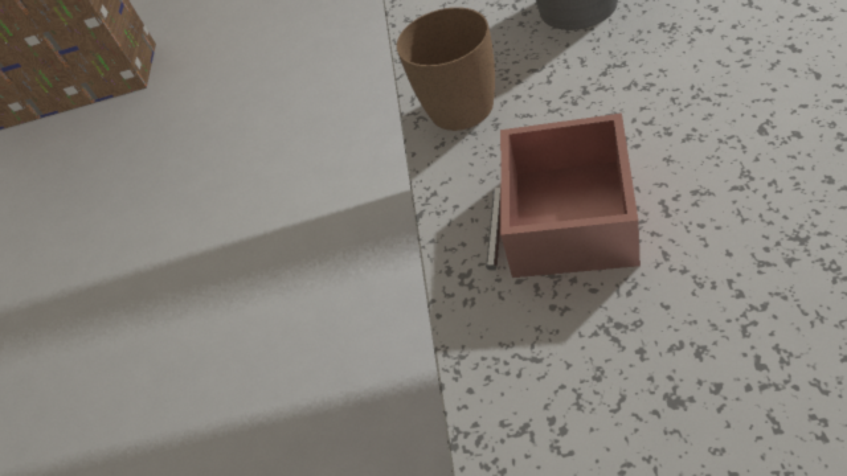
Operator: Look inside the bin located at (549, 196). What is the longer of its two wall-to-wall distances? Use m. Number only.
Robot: 0.09
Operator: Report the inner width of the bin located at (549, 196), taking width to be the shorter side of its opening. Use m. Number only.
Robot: 0.08
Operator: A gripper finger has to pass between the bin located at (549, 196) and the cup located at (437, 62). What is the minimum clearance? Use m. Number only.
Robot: 0.06
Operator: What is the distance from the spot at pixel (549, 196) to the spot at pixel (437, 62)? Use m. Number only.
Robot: 0.18
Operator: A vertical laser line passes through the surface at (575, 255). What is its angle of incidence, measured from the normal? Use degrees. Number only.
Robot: 90
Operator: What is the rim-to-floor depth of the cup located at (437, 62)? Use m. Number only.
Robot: 0.07
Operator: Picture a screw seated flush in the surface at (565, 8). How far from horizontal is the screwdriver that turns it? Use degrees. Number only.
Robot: 6
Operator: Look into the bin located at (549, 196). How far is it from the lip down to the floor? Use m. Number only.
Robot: 0.04
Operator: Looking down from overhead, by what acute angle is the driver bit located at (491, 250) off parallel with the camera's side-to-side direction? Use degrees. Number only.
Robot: 82
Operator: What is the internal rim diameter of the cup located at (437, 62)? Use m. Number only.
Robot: 0.07
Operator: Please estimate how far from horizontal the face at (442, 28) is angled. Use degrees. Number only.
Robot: 87
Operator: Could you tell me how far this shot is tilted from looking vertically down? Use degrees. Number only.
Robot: 42
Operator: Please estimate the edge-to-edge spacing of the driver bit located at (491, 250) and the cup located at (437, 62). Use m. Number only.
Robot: 0.08
